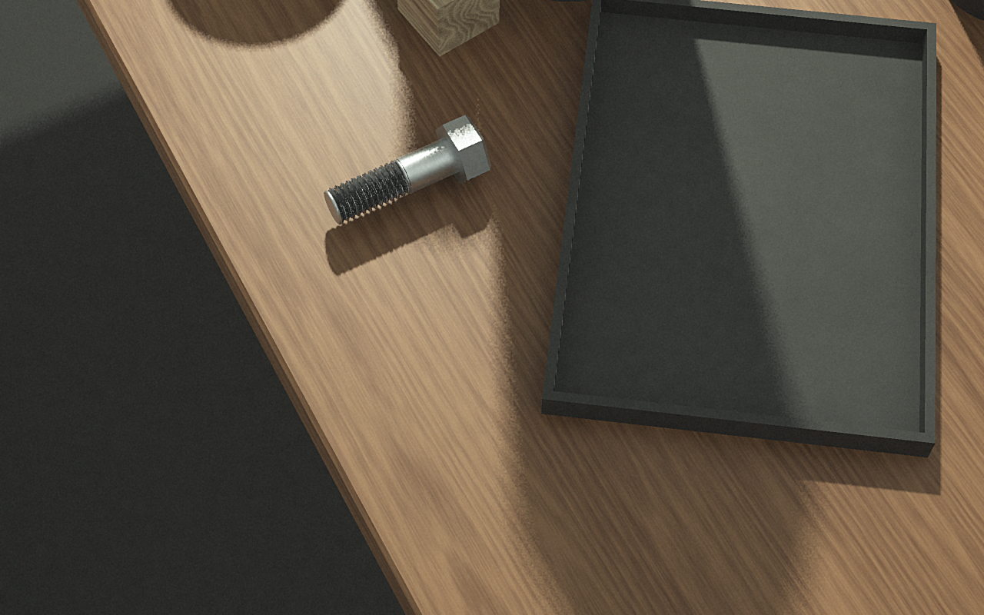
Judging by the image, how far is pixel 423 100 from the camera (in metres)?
0.759

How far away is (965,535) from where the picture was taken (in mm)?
659

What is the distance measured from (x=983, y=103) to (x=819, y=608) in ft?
0.808

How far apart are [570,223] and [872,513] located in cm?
16.6

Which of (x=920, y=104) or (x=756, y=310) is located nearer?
(x=756, y=310)

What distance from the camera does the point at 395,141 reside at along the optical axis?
2.454 feet

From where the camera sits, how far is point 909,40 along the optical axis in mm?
769

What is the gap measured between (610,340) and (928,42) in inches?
7.85

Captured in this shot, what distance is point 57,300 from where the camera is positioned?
1593 mm

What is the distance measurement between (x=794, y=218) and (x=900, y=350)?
72 millimetres

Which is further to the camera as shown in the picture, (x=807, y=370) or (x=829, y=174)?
(x=829, y=174)

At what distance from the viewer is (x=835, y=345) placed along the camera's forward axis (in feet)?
2.282

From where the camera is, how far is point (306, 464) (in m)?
1.512

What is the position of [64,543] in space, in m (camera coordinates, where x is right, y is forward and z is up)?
(-0.360, 1.477, -0.198)

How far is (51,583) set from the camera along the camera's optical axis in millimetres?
1460

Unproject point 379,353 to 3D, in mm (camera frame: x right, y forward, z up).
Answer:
(-45, 698, -18)
